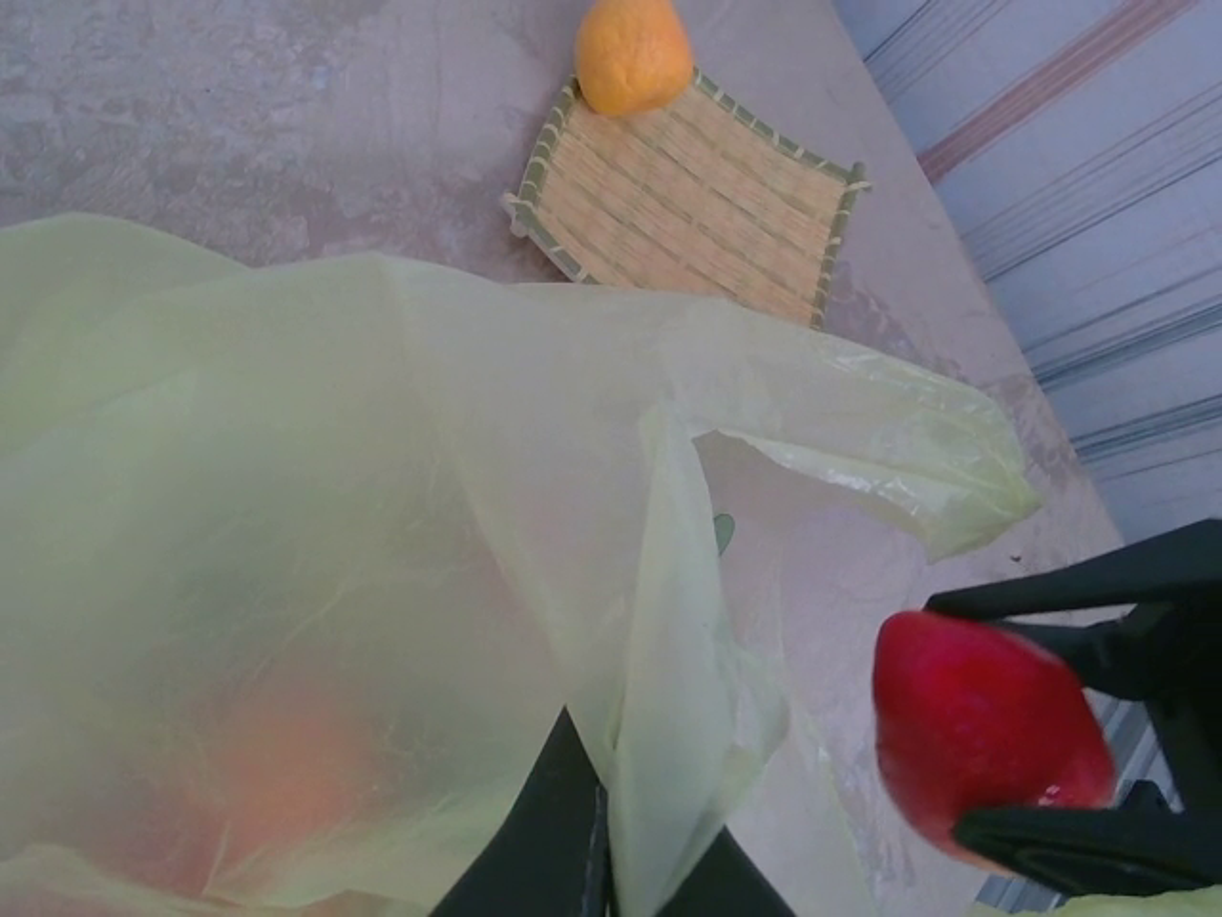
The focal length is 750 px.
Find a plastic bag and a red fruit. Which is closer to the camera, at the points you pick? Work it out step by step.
Plastic bag: at (346, 516), depth ≈ 29.3 cm
Red fruit: at (986, 721), depth ≈ 17.2 cm
Compare the depths: 17.2 < 29.3
Answer: red fruit
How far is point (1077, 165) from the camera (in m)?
0.600
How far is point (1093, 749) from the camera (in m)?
0.173
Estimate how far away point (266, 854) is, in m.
0.252
